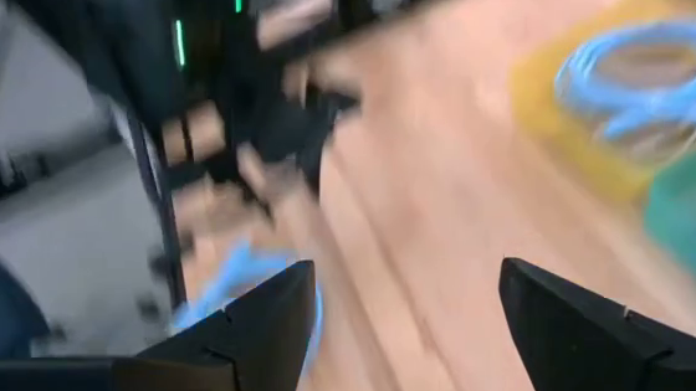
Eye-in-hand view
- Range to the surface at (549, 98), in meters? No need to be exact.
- ~0.45 meters.
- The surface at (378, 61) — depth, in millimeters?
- ~592 millimeters.
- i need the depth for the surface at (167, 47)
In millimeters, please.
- ~231 millimeters.
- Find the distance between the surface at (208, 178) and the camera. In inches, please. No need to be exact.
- ~13 inches.
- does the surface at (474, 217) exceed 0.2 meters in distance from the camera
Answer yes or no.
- Yes.
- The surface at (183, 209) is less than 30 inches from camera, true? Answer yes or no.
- Yes.
